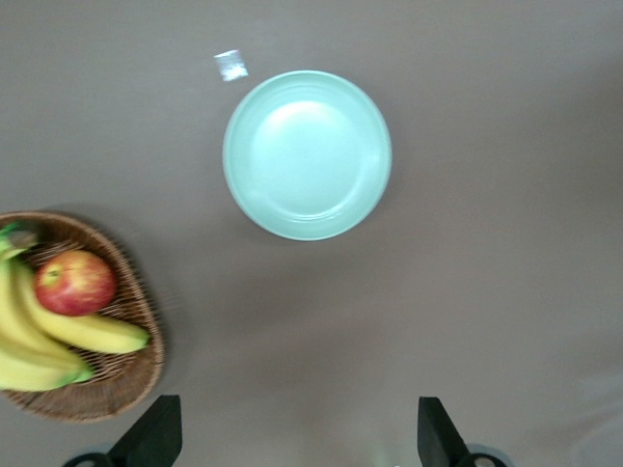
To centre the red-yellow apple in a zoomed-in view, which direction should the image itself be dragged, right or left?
Right.
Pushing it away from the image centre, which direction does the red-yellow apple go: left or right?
Left.
